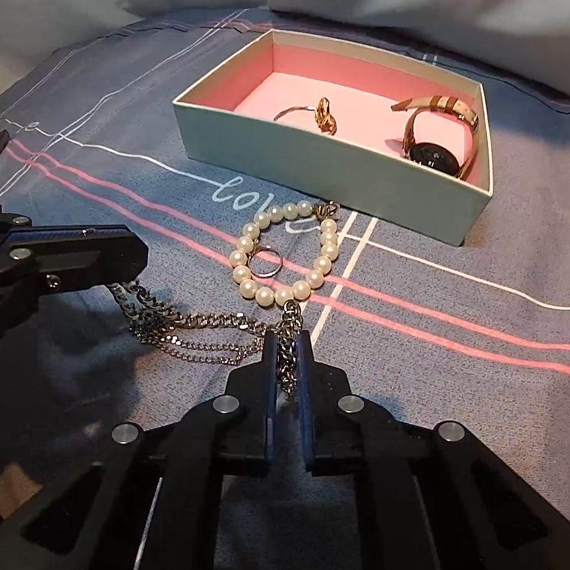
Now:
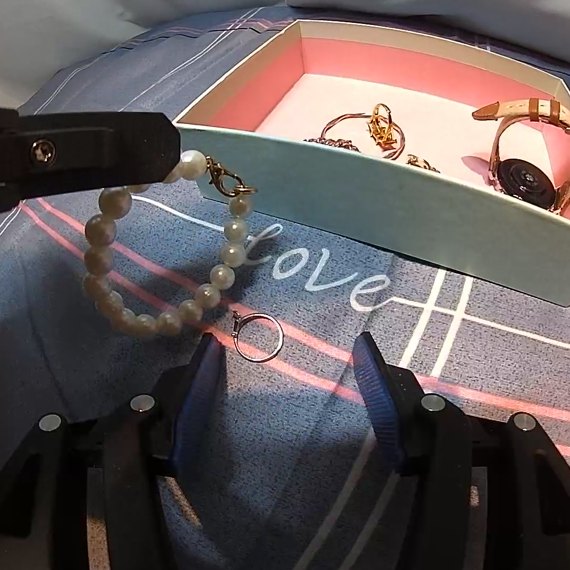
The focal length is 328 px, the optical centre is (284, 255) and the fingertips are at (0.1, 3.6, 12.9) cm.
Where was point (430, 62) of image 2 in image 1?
[373, 68]
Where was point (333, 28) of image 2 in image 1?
[300, 38]
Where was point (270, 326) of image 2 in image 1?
[229, 239]
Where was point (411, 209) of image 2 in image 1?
[336, 169]
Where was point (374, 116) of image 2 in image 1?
[319, 107]
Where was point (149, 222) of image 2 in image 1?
[147, 173]
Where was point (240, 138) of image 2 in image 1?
[220, 115]
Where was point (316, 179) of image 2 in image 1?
[269, 144]
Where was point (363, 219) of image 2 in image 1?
[301, 174]
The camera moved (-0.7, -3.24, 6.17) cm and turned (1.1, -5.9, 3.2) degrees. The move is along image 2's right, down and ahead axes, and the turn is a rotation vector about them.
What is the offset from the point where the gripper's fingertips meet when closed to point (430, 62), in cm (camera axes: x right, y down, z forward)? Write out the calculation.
In image 1: (373, 68)
Lens distortion: too large to triangulate
Depth by eye: about 18.3 cm
Right of the camera: about 10.3 cm
Down from the camera: about -13.5 cm
From the fingertips = (right, down, depth) - fingertips = (10.3, -13.5, 18.3) - (0.1, 3.6, 12.9) = (10.2, -17.1, 5.4) cm
If I closed now, would that point be between the fingertips? no
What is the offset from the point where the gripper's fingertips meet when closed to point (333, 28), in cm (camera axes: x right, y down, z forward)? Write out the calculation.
In image 1: (300, 38)
Lens distortion: too large to triangulate
Depth by eye: about 19.3 cm
Right of the camera: about 3.6 cm
Down from the camera: about -16.4 cm
From the fingertips = (right, down, depth) - fingertips = (3.6, -16.4, 19.3) - (0.1, 3.6, 12.9) = (3.5, -20.0, 6.4) cm
If I closed now, would that point be between the fingertips? no
